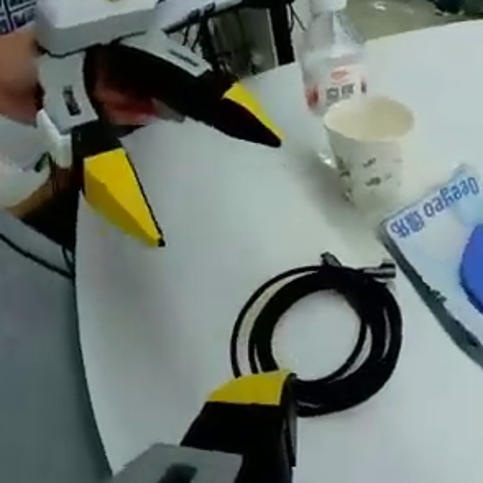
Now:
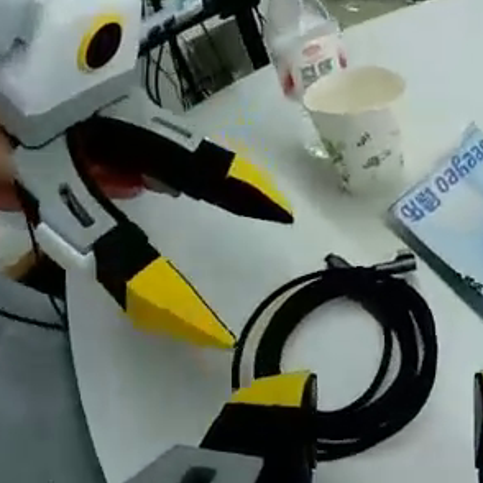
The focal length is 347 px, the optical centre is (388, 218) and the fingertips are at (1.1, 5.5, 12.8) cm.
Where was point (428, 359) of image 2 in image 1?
[392, 349]
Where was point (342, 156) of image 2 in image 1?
[349, 172]
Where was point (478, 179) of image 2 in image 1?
[461, 210]
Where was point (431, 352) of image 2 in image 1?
[396, 343]
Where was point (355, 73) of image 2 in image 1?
[373, 102]
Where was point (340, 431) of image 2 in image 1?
[311, 396]
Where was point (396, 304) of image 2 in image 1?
[374, 302]
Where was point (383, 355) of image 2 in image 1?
[357, 341]
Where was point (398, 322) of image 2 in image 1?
[373, 317]
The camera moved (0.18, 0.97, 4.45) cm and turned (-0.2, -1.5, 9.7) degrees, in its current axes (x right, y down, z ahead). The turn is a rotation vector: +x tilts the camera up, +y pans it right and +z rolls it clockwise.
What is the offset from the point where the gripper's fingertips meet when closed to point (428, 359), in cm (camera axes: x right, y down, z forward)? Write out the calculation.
Match in image 1: (392, 349)
Lens distortion: small
Corrected for the turn = (392, 349) rotated by (0.2, 1.5, -9.7) degrees = (423, 345)
Parallax in y = 345 - 359 = -14 px
Pixels from centre = 345 - 218 = 127 px
Depth = (focal length * move down - pixels from centre * move ahead) / parallax = (347 * 0.97 - 127 * 4.45) / (-14) = (336.59 - 565.15) / (-14) = -228.56 / (-14) = 16.3 cm
Right of the camera: about 2.0 cm
Down from the camera: about 7.1 cm
From the fingertips = (right, down, depth) - fingertips = (2.0, 7.1, 16.3) - (1.1, 5.5, 12.8) = (0.9, 1.6, 3.5) cm
Would the fingertips close on that exact spot? no
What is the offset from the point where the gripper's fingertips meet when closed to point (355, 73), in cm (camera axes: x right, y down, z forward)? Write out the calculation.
Match in image 1: (373, 102)
Lens distortion: too large to triangulate
Estimated depth: about 24.4 cm
Right of the camera: about -2.5 cm
Down from the camera: about -10.9 cm
From the fingertips = (right, down, depth) - fingertips = (-2.5, -10.9, 24.4) - (1.1, 5.5, 12.8) = (-3.6, -16.4, 11.6) cm
Would the fingertips close on that exact spot? no
